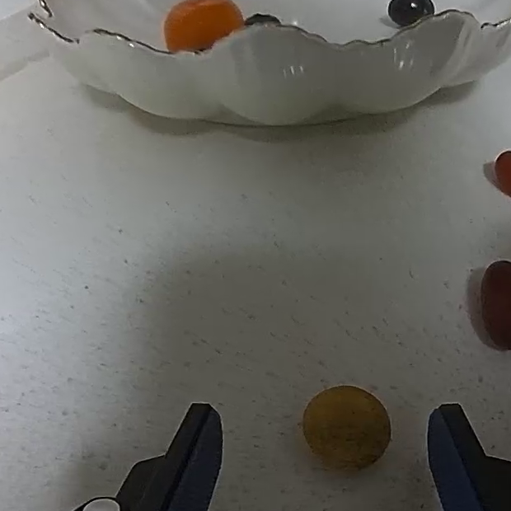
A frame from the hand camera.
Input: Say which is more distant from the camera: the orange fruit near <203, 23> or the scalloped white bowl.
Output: orange fruit
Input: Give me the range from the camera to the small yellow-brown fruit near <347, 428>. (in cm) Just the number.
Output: 12.3
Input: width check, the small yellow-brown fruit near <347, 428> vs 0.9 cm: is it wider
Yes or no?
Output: yes
